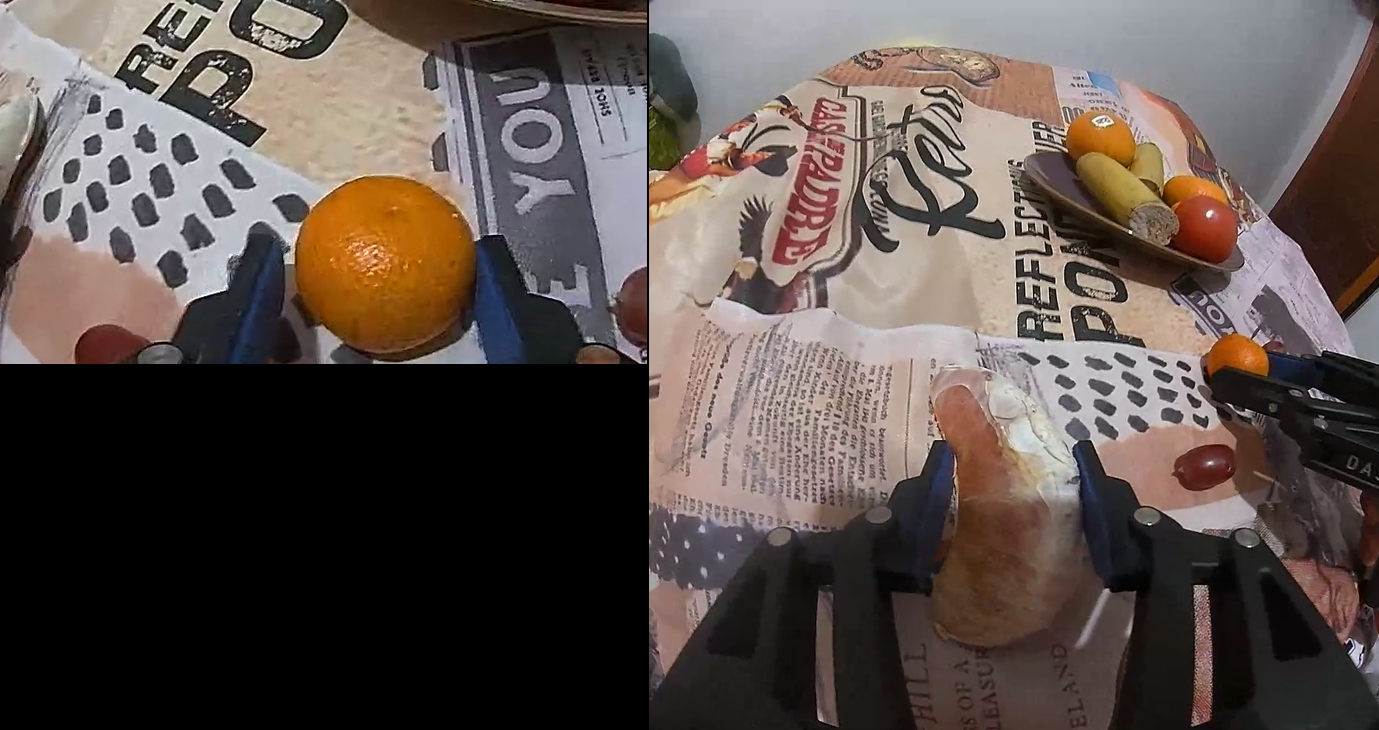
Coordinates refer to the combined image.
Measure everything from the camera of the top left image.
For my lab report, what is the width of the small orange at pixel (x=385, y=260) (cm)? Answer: 3.7 cm
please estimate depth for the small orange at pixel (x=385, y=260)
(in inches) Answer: 4.1 in
